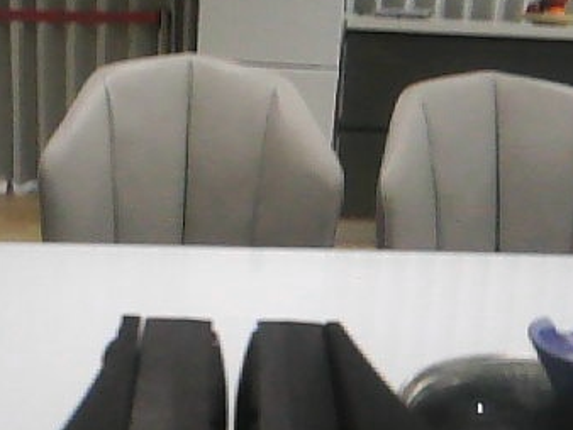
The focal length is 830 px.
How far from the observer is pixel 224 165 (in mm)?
1359

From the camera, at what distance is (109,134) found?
1.30 m

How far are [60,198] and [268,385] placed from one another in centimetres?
118.6

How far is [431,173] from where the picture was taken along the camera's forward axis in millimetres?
1357

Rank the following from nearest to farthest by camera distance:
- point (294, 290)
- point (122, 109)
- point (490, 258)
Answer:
point (294, 290)
point (490, 258)
point (122, 109)

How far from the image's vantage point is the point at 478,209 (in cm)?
140.4

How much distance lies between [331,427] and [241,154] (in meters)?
1.27

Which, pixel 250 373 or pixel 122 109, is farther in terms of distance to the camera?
pixel 122 109

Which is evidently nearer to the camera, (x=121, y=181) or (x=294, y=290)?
(x=294, y=290)

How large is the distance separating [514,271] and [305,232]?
0.45 metres

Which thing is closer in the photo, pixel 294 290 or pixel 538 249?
pixel 294 290

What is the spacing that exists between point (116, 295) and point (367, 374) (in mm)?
698

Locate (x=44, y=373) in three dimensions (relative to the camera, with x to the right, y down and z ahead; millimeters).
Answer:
(-177, 116, 608)

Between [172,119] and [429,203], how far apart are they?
441 millimetres

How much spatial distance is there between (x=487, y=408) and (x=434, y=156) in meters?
0.98

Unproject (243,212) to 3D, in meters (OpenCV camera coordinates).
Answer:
(-0.071, -0.004, 1.357)

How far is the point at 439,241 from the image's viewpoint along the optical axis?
138.3 centimetres

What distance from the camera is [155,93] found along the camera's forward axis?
1349 millimetres

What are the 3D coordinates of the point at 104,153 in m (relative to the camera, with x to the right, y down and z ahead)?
(-0.287, -0.097, 1.294)

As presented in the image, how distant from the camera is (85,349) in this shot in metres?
0.66

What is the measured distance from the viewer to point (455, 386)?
45.0cm

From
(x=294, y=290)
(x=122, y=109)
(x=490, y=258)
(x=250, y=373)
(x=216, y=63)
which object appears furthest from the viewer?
(x=216, y=63)

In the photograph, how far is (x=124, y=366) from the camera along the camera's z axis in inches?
3.76
